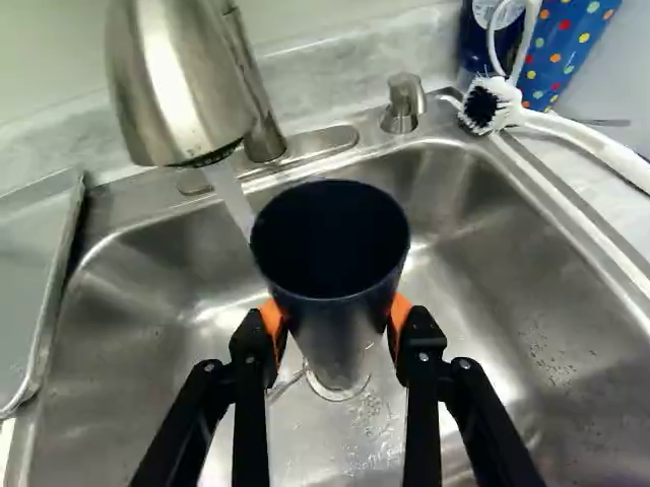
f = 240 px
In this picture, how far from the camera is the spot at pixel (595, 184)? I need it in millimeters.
I'd estimate 266 mm.

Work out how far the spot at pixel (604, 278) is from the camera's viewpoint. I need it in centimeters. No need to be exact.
Around 22 cm.

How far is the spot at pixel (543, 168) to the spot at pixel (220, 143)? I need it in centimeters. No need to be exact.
That's roughly 36 cm.

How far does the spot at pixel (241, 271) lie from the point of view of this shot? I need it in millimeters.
Looks like 418 mm.

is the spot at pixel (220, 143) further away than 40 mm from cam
Yes.

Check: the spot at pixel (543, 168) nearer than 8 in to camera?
No.

